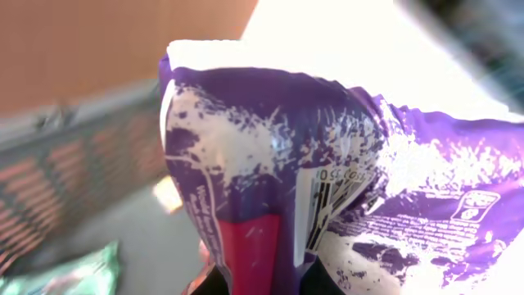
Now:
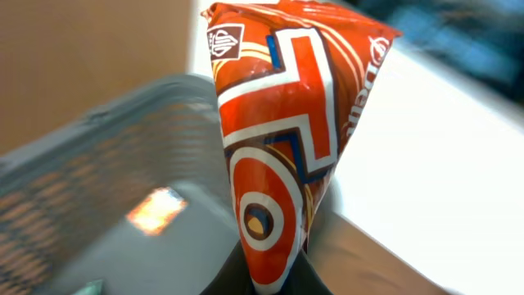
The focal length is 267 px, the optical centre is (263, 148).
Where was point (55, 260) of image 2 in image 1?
[78, 217]
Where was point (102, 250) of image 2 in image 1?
[121, 216]
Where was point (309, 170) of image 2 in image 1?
moved
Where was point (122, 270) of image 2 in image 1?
[138, 240]
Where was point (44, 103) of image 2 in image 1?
[101, 56]
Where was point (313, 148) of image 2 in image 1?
moved
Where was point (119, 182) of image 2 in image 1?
[159, 154]
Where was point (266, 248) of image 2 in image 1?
moved
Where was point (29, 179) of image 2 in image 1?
[92, 135]
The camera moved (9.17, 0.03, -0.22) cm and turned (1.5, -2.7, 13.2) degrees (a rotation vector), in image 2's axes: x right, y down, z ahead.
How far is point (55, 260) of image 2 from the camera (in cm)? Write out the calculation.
Match in image 1: (78, 217)
Lens distortion: small
Corrected for the turn = (78, 217) rotated by (-1.5, 2.7, -13.2) degrees = (115, 261)
Parallax in x = 115 − 55 = 60 px
Pixels from centre = 115 − 263 = -148 px
Depth = (focal length × move right − pixels from centre × move ahead) ÷ parallax = (267 × 9.17 − (-148) × (-0.22)) ÷ 60 = (2448.39 − 32.56) ÷ 60 = 2415.83 ÷ 60 = 40.3 cm
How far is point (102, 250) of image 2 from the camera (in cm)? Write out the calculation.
Match in image 1: (121, 216)
Lens distortion: small
Corrected for the turn = (121, 216) rotated by (-1.5, 2.7, -13.2) degrees = (155, 251)
Parallax in x = 155 − 102 = 53 px
Pixels from centre = 155 − 263 = -108 px
Depth = (focal length × move right − pixels from centre × move ahead) ÷ parallax = (267 × 9.17 − (-108) × (-0.22)) ÷ 53 = (2448.39 − 23.76) ÷ 53 = 2424.63 ÷ 53 = 45.7 cm
